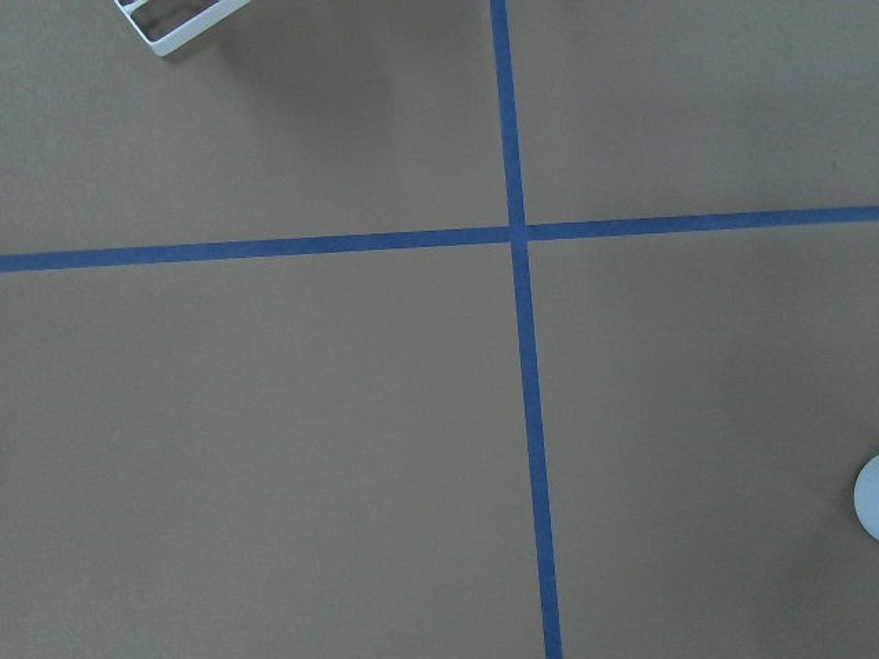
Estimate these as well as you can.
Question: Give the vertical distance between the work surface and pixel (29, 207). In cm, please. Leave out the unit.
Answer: 0.0

